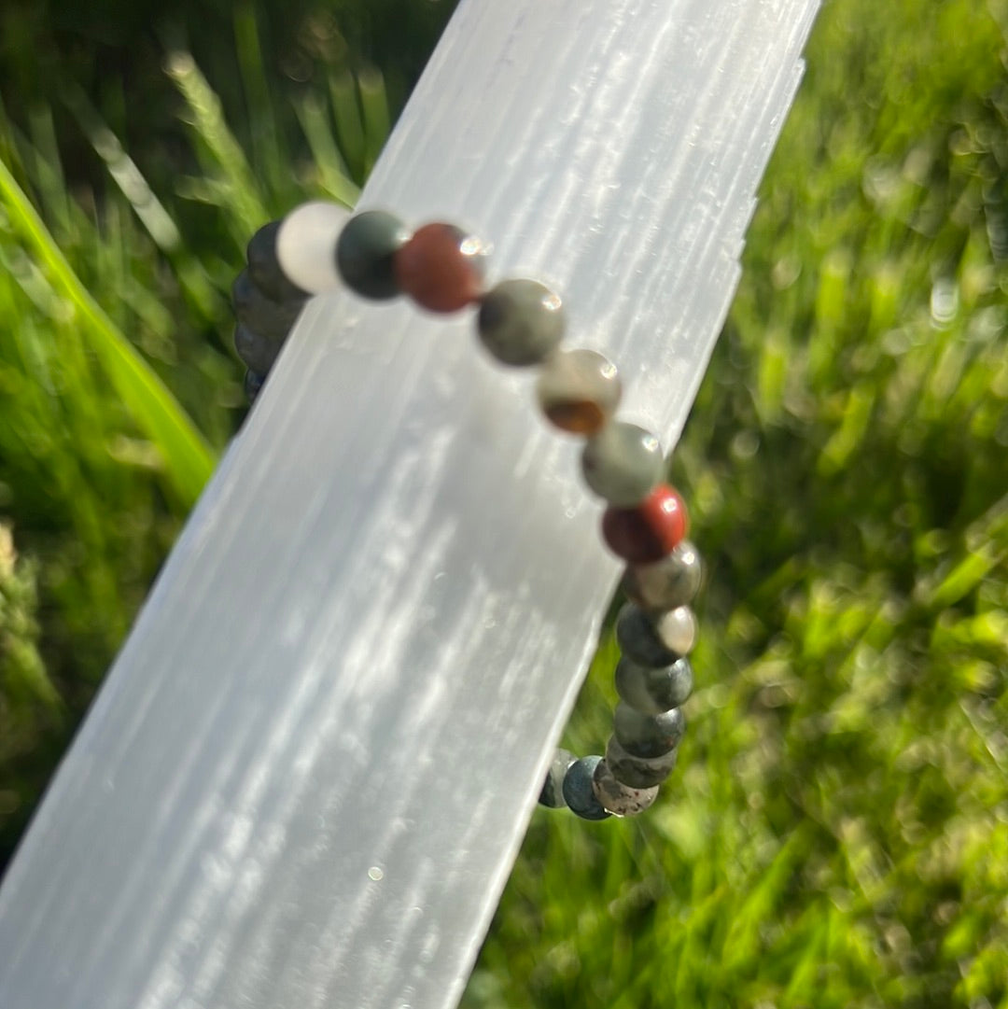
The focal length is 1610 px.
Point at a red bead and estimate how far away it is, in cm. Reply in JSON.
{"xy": [441, 268], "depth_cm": 14.1}
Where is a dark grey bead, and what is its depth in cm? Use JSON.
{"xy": [521, 322], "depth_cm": 14.1}
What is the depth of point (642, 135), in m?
0.156
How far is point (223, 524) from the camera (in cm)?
14.3
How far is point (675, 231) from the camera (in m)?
0.158
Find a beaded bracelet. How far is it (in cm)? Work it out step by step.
Position in the image: (570, 409)
Opposite edges: (318, 202), (681, 736)
Span in pixels = √((681 - 318)² + (736 - 202)²) = 646 px
Actual span ≈ 6.0 cm
Distance from the camera = focal length × actual span / span in pixels = 1610 × 6.0 / 646 = 15.0 cm
